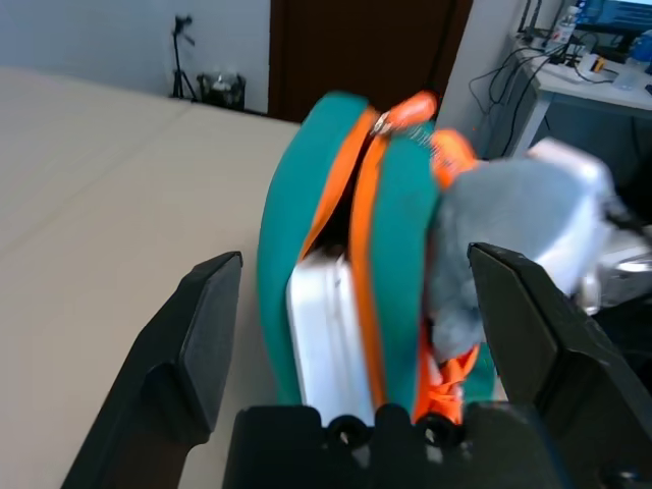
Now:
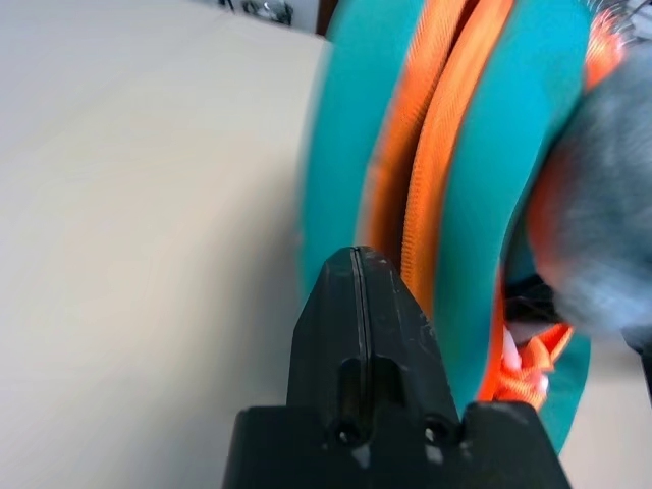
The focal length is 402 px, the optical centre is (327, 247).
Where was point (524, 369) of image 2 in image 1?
[445, 384]
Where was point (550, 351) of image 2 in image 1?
[463, 368]
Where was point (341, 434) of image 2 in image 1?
on the gripper
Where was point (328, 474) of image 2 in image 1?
on the gripper
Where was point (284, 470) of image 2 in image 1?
on the gripper
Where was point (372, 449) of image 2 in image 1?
on the gripper
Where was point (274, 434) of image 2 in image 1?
on the gripper
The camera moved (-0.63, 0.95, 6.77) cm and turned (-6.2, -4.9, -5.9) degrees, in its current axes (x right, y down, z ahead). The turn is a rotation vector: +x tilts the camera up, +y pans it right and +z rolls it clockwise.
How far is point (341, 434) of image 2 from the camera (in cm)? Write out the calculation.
In image 1: it moves with the camera, so can't triangulate
Depth ~ 6.4 cm
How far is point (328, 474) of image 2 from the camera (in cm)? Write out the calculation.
In image 1: it moves with the camera, so can't triangulate
Depth ~ 5.7 cm
